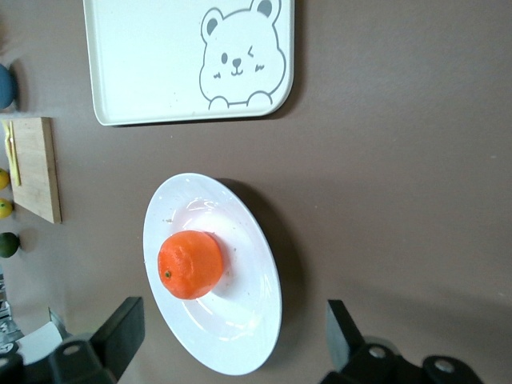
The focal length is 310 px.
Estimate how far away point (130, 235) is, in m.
0.51
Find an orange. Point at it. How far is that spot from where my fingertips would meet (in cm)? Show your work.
Where the fingertips would meet: pixel (237, 306), depth ≈ 16.4 cm
Orange: pixel (190, 265), depth ≈ 31.8 cm
Ahead = object depth − fingertip depth = 31.8 − 16.4 = 15.4 cm
Right of the fingertips ≈ -5.8 cm
Down from the fingertips ≈ 1.4 cm
Distance = √(ahead² + right² + down²) = √(15.4² + (-5.8)² + 1.4²) = 16.5 cm
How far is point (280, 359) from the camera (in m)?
0.33
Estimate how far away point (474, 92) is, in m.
0.19
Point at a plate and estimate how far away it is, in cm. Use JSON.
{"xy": [244, 321], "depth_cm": 34.3}
